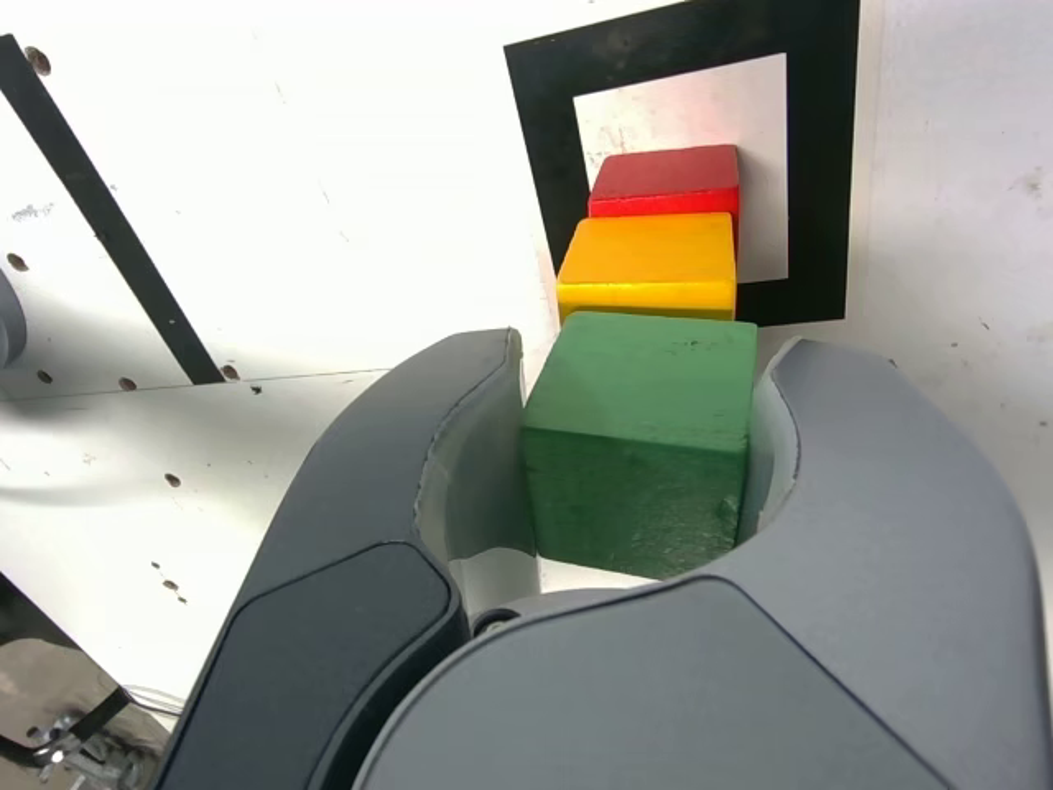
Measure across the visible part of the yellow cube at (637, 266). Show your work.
True span ≈ 3.9 cm
Edges: (561, 267), (734, 266)
Span in the image = √((734 - 561)² + (267 - 266)²) = 173 px
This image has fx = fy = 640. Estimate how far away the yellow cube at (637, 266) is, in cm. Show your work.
Depth = focal length · true span / span in the image = 640 · 3.9 / 173 = 14.4 cm
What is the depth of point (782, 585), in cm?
6.1
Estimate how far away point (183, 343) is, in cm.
29.5
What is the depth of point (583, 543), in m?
0.124
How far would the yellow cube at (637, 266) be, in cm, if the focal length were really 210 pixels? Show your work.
Depth = focal length · true span / span in the image = 210 · 3.9 / 173 = 4.7 cm
